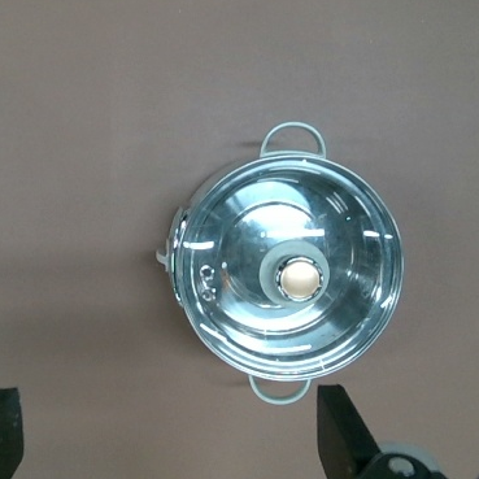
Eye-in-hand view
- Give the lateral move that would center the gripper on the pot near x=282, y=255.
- right by 91 mm
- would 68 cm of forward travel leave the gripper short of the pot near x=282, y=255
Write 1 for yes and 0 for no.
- 0
